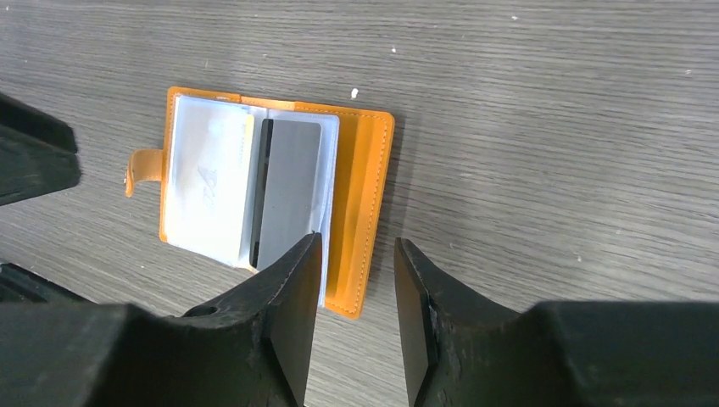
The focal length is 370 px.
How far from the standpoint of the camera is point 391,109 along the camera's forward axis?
0.188 metres

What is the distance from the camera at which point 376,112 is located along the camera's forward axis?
0.179m

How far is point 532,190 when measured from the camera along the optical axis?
0.167 m

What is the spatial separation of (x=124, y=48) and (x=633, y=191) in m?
0.314

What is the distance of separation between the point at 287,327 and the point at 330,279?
105 millimetres

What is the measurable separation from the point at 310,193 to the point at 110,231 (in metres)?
0.190

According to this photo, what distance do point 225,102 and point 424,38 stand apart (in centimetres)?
11.8

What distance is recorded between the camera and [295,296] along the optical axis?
0.310 feet

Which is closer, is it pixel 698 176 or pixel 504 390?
pixel 504 390

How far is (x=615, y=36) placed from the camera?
0.493 feet

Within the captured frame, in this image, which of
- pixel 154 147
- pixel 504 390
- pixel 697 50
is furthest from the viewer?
pixel 154 147

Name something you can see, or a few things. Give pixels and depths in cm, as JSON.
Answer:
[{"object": "dark grey credit card", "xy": [288, 194], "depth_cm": 19.2}]

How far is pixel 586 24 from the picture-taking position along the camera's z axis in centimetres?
15.3

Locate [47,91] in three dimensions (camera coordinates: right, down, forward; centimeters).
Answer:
(-24.7, -9.0, 28.6)

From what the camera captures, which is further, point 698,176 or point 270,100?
point 270,100

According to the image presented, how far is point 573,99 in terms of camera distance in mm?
158

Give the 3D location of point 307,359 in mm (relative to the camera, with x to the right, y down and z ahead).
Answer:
(-17, 49, 117)

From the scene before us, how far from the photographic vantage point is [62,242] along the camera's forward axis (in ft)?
0.986
